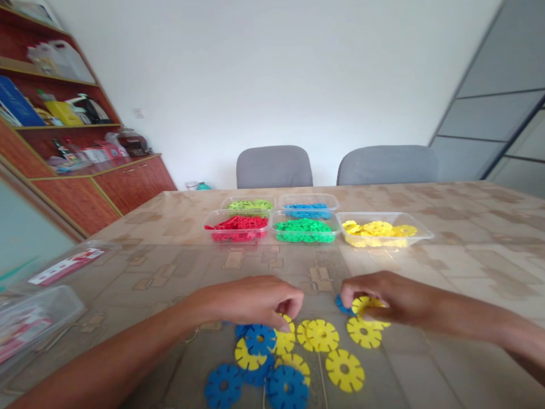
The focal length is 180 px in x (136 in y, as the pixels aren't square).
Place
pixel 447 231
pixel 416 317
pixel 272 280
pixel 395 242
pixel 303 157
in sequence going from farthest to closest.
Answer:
pixel 303 157 > pixel 447 231 > pixel 395 242 > pixel 272 280 > pixel 416 317

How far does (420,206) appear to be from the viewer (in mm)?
549

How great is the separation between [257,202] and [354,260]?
31.7cm

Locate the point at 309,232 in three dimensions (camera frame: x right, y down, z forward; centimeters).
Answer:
(8.6, 8.6, 41.9)

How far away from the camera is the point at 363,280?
225mm

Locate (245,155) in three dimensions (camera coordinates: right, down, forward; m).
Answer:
(-0.148, -0.356, 0.969)

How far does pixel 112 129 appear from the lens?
1527 mm

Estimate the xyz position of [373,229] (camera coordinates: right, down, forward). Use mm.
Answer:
(223, 74, 401)

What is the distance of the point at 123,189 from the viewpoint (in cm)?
128.6

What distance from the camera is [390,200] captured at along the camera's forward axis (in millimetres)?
591

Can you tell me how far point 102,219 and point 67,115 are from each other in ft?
3.08

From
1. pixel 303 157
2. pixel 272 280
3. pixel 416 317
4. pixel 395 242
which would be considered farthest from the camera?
pixel 303 157

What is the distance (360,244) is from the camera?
0.39 meters

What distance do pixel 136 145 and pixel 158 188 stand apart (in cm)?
51.5

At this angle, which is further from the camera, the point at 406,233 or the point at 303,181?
the point at 303,181

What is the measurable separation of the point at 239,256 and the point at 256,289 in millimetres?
180

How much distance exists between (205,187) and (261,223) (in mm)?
1577

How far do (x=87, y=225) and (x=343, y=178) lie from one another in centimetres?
181.6

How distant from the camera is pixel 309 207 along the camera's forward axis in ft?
1.76

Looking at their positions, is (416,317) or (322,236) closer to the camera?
(416,317)

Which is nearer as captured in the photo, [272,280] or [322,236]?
[272,280]

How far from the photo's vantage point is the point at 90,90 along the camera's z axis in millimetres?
1254

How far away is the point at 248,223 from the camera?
0.42 m
